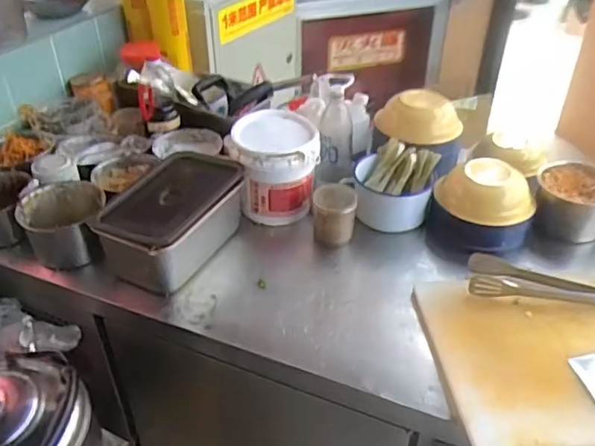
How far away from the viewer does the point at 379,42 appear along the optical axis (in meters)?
2.202

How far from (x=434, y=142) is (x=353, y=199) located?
10.93 inches

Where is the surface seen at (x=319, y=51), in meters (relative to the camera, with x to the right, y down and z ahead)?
(0.088, -0.686, 2.256)

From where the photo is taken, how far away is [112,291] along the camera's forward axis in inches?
40.64

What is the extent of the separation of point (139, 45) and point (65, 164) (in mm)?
415

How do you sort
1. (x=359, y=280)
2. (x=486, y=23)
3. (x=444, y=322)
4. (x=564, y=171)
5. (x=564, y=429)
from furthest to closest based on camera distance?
1. (x=486, y=23)
2. (x=564, y=171)
3. (x=359, y=280)
4. (x=444, y=322)
5. (x=564, y=429)

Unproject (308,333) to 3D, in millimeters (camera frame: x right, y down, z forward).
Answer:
(18, 181, 923)

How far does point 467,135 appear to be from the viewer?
8.174 feet

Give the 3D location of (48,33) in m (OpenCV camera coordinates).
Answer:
(-0.556, -0.421, 1.260)

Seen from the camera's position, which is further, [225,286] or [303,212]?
[303,212]

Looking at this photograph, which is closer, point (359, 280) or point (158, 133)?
point (359, 280)

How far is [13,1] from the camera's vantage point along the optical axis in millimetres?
1168

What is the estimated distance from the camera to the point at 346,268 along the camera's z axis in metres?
1.058

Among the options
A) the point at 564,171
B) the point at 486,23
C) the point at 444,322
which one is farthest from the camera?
the point at 486,23

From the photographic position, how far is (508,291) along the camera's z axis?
96.3cm

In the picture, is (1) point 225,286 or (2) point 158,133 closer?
(1) point 225,286

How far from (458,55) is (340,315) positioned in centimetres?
169.0

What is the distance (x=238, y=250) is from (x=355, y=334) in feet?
0.970

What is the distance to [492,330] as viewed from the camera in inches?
35.93

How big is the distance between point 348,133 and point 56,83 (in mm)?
676

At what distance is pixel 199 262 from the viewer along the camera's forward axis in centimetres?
100.7

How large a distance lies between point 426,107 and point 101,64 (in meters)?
0.777

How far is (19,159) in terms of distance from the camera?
1.131m
